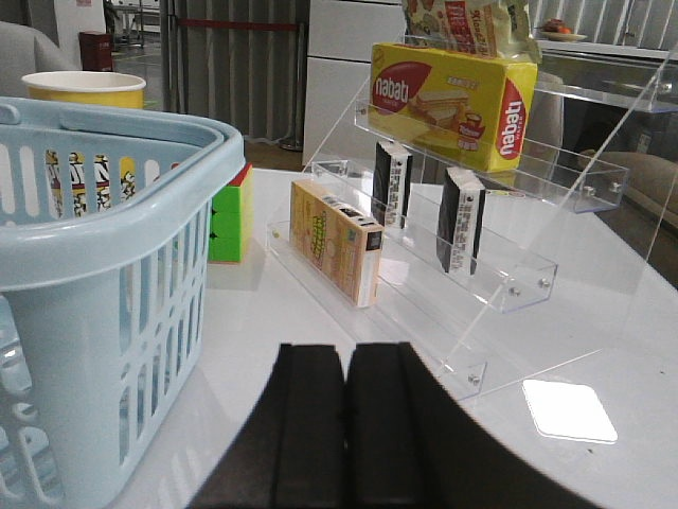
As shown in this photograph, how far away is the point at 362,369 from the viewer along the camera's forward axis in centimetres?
10.2

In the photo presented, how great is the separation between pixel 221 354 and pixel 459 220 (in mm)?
221

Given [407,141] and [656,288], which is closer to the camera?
[407,141]

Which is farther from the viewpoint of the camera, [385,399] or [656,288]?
[656,288]

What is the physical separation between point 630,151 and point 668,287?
31.2 cm

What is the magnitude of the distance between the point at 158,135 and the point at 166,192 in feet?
0.540

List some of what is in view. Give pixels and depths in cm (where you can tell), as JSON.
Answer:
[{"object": "tan box", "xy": [336, 242], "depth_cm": 51.6}, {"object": "basket", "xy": [95, 213]}, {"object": "yellow nabati box", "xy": [451, 100], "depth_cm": 47.6}, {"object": "green-red cube", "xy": [228, 217], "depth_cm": 55.4}]

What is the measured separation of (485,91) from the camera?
43.9 centimetres

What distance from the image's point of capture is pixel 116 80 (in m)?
0.602

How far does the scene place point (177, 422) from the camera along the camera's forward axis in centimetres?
35.9

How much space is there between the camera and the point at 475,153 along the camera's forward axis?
46.3cm

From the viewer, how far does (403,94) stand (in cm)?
53.7

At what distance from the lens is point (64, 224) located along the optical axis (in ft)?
0.622

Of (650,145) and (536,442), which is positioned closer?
(536,442)

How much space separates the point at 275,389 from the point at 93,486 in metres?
0.235

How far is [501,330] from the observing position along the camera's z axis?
499mm

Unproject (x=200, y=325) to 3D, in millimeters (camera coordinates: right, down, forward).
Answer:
(-102, 62, 394)

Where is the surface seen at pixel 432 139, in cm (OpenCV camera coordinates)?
(9.4, -10.0, 50.7)
